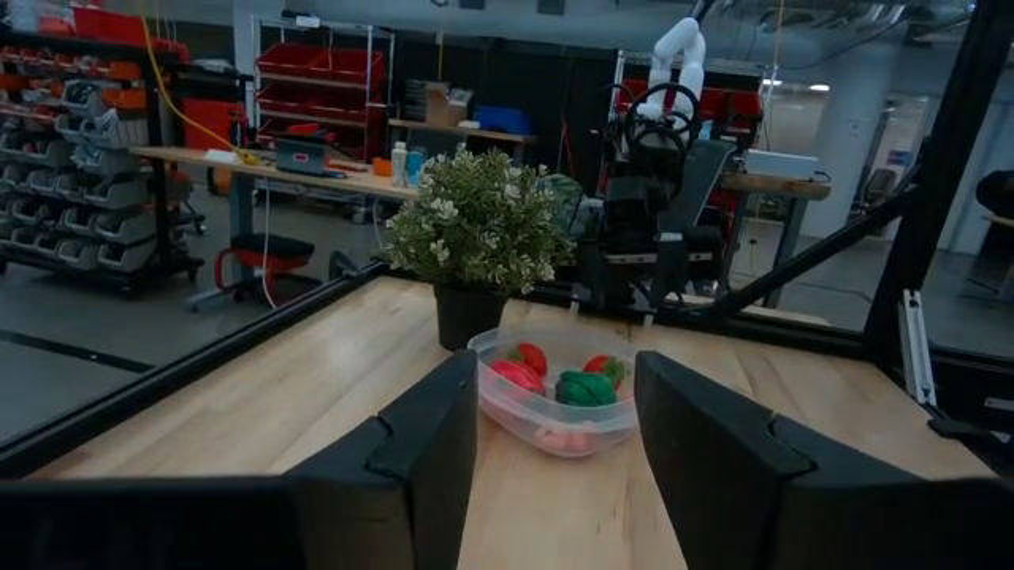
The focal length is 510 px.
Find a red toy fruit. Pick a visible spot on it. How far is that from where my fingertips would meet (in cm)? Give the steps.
Where the fingertips would meet: pixel (558, 379), depth ≈ 11.0 cm
Red toy fruit: pixel (518, 374), depth ≈ 44.1 cm
Forward = object depth - fingertip depth = 44.1 - 11.0 = 33.1 cm
Right of the fingertips ≈ -0.3 cm
Down from the fingertips ≈ 5.4 cm
Total distance = √(forward² + right² + down²) = √(33.1² + (-0.3)² + 5.4²) = 33.5 cm
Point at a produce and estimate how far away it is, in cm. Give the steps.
Pixel: (587, 390)
Edge pixels: (555, 388), (613, 388)
Apparent span = 613 - 555 = 58 px
Real span ≈ 5.0 cm
Depth = focal length · real span / apparent span = 510 · 5.0 / 58 = 44.0 cm
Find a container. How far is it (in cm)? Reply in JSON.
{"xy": [567, 429], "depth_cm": 39.2}
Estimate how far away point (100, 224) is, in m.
2.586
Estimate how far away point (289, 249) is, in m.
2.709
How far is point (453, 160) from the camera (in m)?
0.539
